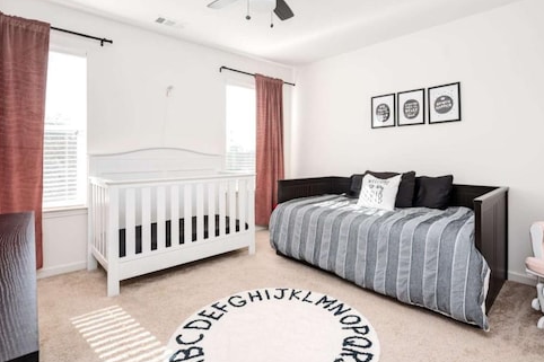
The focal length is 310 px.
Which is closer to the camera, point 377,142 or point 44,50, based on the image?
point 44,50

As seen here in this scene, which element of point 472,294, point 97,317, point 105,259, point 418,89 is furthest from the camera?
point 418,89

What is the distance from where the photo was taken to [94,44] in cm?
306

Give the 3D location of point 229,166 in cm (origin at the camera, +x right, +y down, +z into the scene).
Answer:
(-53, -20, 413)

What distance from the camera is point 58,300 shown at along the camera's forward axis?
8.22ft

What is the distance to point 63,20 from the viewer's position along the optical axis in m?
2.89

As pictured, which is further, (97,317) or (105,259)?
(105,259)

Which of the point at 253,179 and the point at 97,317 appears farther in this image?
the point at 253,179

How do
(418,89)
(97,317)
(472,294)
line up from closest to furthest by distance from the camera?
(472,294), (97,317), (418,89)

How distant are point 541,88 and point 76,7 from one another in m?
4.10

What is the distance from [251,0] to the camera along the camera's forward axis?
1.95m

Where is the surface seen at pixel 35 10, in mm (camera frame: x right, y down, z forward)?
(-1987, -1455, 2766)

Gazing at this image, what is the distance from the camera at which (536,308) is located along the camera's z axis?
6.49ft

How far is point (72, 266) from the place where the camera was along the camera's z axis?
308 centimetres

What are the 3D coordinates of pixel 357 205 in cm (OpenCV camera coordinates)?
(84, 24, 300)

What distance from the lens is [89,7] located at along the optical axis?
2921mm

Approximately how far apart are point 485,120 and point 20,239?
131 inches

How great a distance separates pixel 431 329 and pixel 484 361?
0.34 m

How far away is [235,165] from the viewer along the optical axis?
4.18 meters

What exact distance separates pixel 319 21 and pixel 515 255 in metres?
2.81

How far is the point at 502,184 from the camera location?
2.63 meters

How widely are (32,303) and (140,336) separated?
145 centimetres

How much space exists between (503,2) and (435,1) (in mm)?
606
